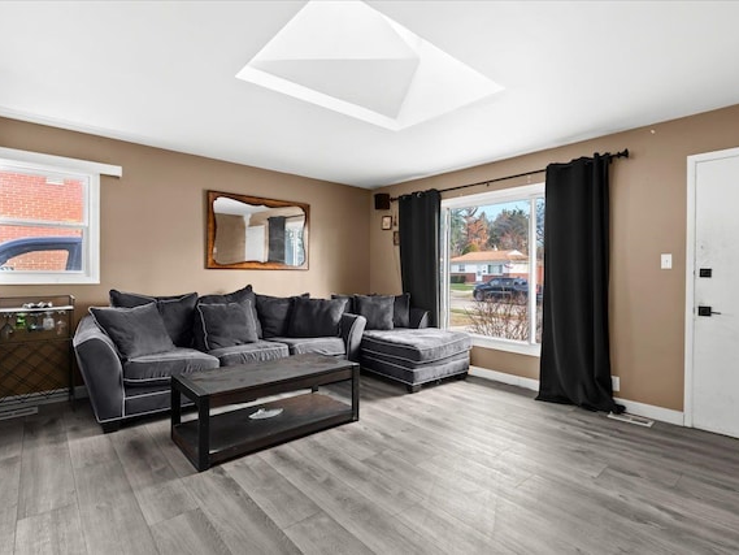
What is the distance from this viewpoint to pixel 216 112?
10.6 feet

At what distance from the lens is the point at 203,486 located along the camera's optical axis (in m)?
2.21

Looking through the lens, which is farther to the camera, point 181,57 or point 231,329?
point 231,329

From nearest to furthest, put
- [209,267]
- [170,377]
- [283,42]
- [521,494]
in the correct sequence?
[521,494], [283,42], [170,377], [209,267]

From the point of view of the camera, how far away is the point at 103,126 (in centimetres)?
360

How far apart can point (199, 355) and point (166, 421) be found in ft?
1.77

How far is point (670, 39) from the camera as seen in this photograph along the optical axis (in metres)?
2.11

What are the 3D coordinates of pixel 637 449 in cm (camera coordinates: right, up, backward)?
(180, -115, -267)

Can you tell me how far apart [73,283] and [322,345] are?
7.57 ft

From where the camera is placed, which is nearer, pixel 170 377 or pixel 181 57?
pixel 181 57

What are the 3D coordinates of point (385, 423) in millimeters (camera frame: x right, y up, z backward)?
(125, -1128, -3144)

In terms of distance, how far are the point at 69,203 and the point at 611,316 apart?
4.96 metres

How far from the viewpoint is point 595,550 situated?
66.1 inches

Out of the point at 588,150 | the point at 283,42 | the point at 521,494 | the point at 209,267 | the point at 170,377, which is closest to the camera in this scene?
the point at 521,494

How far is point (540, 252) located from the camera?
163 inches

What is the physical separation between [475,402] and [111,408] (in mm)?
2896

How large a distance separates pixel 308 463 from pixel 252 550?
78 centimetres

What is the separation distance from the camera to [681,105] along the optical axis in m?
2.92

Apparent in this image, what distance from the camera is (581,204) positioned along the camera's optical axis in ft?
11.8

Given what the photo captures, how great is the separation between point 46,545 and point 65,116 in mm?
3150

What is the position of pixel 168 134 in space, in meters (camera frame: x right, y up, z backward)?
(-1.83, 1.31, -3.76)

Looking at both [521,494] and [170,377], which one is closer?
[521,494]

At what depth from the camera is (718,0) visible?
181 cm
